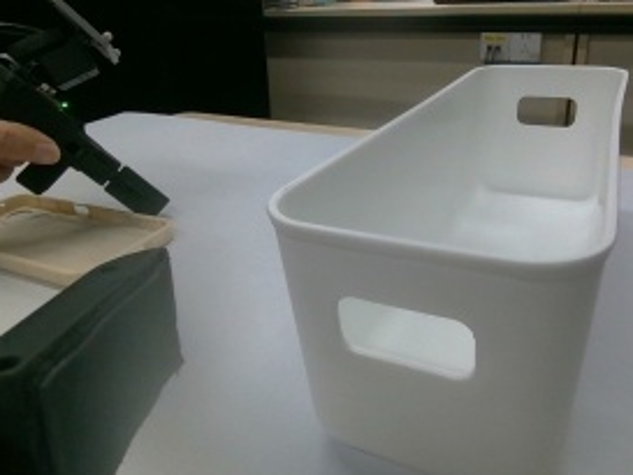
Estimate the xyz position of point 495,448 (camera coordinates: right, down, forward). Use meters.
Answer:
(0.053, 0.063, 0.146)

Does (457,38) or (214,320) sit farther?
(457,38)

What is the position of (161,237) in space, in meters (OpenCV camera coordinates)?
(-0.106, 0.000, 0.362)

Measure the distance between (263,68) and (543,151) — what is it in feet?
4.052

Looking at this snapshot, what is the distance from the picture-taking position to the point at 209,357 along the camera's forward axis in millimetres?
246

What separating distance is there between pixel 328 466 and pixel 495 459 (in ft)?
0.206

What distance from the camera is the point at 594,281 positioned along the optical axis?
11.5 centimetres

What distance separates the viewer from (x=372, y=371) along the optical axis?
0.515 ft

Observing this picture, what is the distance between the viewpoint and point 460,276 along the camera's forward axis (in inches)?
4.76

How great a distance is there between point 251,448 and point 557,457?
0.110 meters

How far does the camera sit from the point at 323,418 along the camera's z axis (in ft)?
0.603

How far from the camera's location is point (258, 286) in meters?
0.298

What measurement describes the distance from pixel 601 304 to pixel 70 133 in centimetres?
33.5

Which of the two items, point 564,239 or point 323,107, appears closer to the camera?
point 564,239

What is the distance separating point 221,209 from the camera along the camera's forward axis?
1.320ft

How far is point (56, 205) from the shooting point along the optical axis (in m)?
0.427

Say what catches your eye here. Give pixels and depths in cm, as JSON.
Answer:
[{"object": "bin", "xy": [462, 267], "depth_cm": 11.9}]

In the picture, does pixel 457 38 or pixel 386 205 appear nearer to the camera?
pixel 386 205
